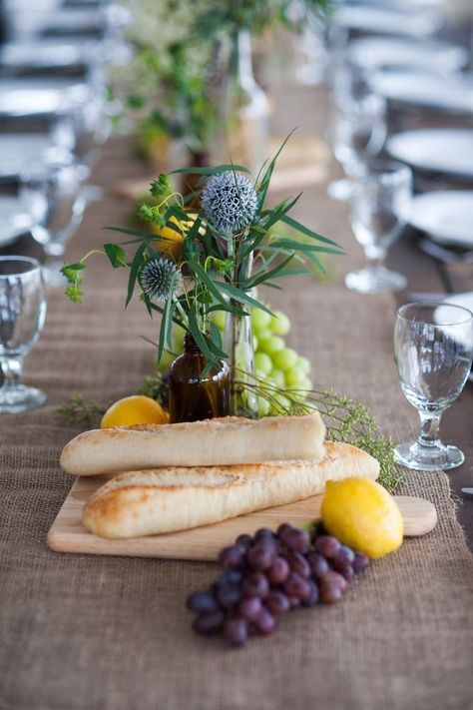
The image puts the red grape bunch at x=272, y=579 at a depth of 1.14 m.
The range from the camera to the clear glass vase at x=241, y=348 is 1.41 m.
The distance between the lens and the crusty bread loaf at x=213, y=492 is 1.24 m.
From the red grape bunch at x=272, y=579 to the wine glass at x=53, y=208 it is 0.92 m.
The wine glass at x=53, y=208 lies at roughly 1.93 m from the camera.
Between the spot at pixel x=390, y=194 and the green grape bunch at x=267, y=361, the lens is nearest to the green grape bunch at x=267, y=361.
Between the spot at pixel x=286, y=188 and the spot at pixel x=418, y=340, the one that lies farther from the camera is the spot at pixel x=286, y=188.
